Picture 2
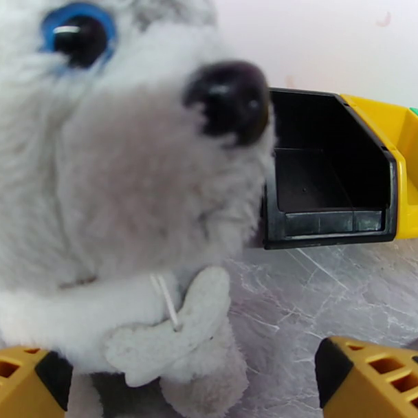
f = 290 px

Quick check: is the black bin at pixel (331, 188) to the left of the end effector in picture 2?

no

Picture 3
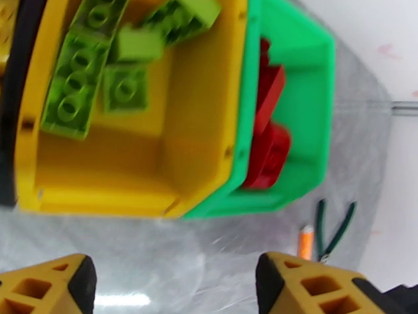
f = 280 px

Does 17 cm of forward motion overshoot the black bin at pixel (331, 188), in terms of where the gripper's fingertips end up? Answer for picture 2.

no

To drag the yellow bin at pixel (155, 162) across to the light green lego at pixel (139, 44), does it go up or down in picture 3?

up

